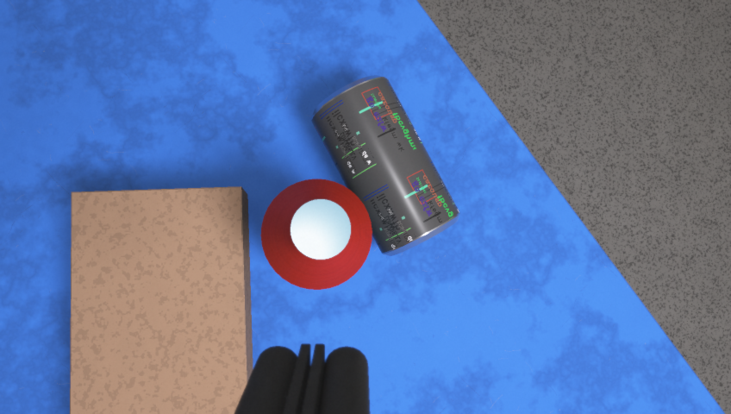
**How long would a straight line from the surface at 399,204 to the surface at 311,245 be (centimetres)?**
10.9

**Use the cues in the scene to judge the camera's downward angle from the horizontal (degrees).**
80

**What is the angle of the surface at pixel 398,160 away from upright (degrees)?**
86

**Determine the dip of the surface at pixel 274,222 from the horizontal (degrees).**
56

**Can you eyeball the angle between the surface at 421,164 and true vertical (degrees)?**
58

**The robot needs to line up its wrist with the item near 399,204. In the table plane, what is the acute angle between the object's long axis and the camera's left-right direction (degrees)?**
62

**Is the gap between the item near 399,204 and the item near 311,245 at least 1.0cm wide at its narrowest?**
nope

